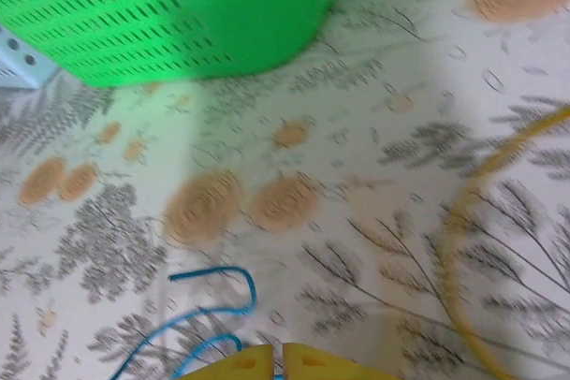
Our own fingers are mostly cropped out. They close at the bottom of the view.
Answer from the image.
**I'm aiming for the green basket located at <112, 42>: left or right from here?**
Left, as far as I can tell.

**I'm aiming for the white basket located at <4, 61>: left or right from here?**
Left, as far as I can tell.

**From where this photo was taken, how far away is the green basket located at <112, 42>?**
It's about 20.3 cm away.

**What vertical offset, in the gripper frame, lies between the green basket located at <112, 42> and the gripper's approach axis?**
Move 7.8 cm up.

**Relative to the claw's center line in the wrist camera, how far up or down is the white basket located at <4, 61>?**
About 6.7 cm up.

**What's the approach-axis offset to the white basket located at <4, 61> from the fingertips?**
Roughly 26.4 cm ahead of the tips.

